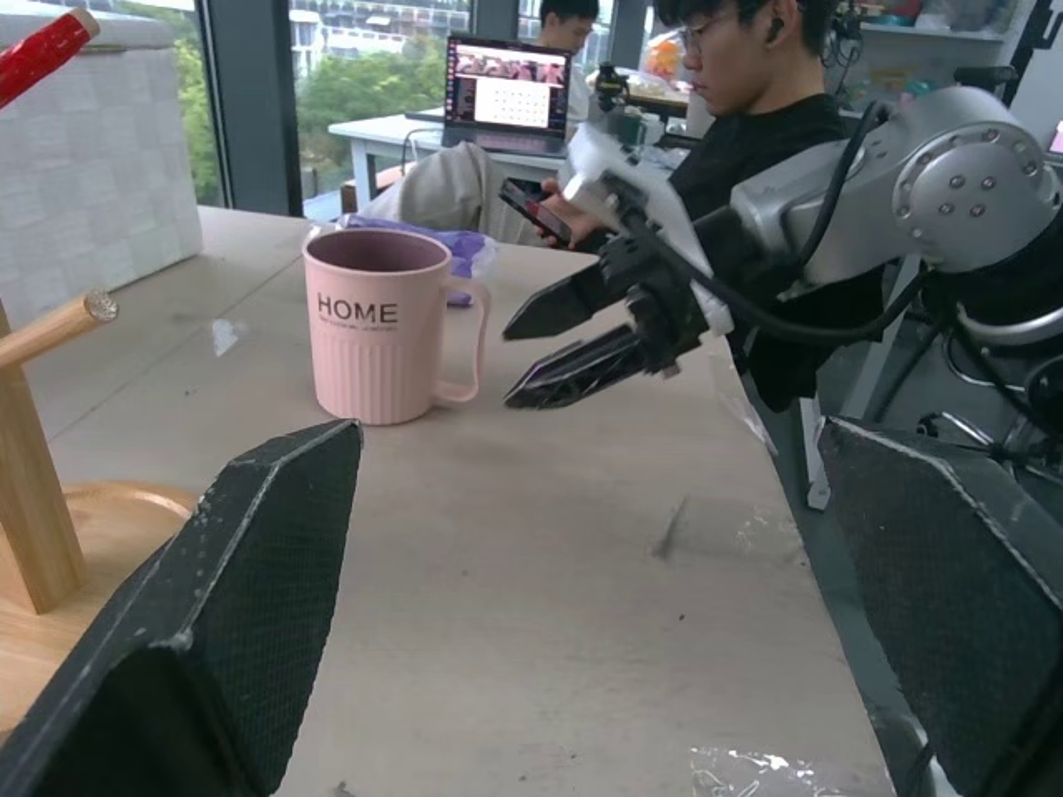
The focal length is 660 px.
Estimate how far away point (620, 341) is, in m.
0.324
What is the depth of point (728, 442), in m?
0.408
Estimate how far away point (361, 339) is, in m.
0.356
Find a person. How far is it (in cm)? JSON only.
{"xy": [756, 115], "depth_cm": 90.4}
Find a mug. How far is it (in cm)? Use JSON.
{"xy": [384, 322], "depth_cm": 35.1}
